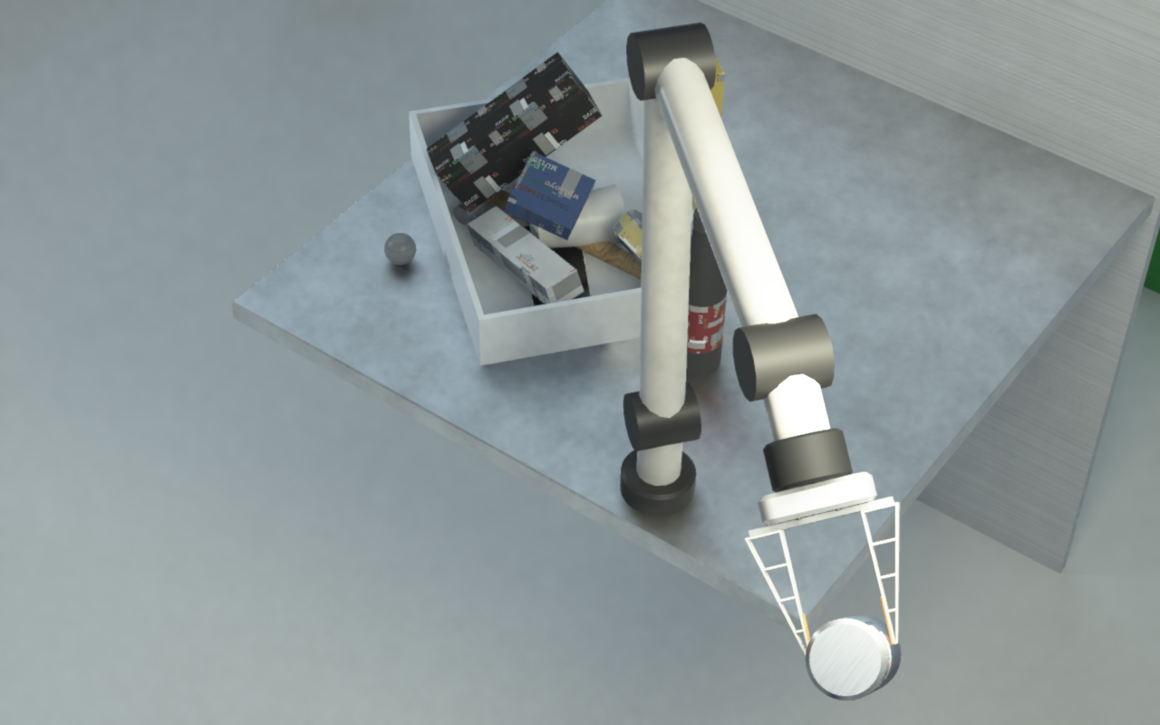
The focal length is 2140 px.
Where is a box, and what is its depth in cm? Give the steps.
Location: (549, 196)
Edges: (517, 180), (581, 210)
Span in pixels = sqrt((581 - 517)^2 + (210 - 180)^2) = 71 px
Real span ≈ 8.5 cm
Distance = focal length * real span / span in pixels = 2140 * 8.5 / 71 = 256.2 cm
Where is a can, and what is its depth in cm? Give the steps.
Location: (852, 657)
Edges: (810, 677), (889, 637)
Span in pixels = sqrt((889 - 810)^2 + (677 - 637)^2) = 89 px
Real span ≈ 7.2 cm
Distance = focal length * real span / span in pixels = 2140 * 7.2 / 89 = 173.1 cm
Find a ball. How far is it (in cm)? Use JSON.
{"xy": [400, 248], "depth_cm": 263.3}
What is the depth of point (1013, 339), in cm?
258.5
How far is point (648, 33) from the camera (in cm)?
200.4
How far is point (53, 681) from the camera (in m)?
3.139
